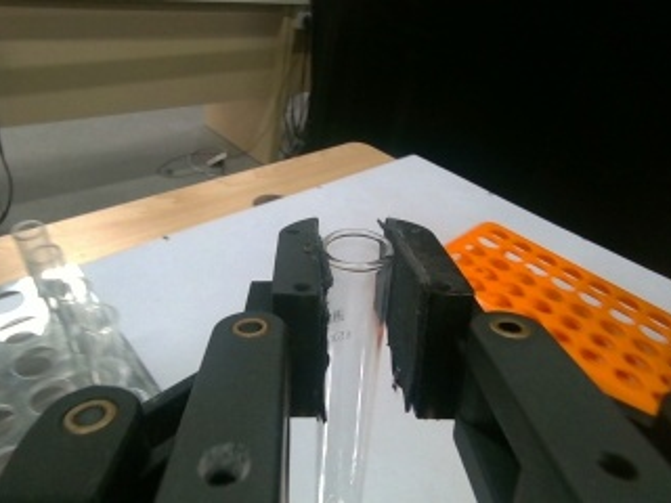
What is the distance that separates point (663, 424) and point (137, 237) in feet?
1.446

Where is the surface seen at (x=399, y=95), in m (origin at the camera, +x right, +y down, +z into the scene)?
(0.196, -0.484, 1.425)

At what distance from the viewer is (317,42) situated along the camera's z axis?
144.2cm

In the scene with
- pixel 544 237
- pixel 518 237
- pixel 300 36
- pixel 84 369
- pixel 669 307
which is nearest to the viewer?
pixel 84 369

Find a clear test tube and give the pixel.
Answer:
(355,346)

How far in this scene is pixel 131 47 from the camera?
4.601 feet

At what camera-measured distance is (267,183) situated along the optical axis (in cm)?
56.8

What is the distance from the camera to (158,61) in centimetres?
149.4

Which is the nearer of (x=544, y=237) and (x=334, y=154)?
(x=544, y=237)

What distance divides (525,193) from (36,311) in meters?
1.185

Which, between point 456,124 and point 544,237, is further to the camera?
point 456,124

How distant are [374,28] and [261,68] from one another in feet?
1.887

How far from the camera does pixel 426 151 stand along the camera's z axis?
1409mm

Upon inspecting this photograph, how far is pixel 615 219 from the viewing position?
1.064 metres

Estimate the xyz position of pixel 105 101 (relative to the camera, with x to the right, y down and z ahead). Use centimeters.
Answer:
(-75.5, -49.4, 144.5)

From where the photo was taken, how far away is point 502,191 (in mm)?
1253

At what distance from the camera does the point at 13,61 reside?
3.932 ft

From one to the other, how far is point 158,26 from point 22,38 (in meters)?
0.403
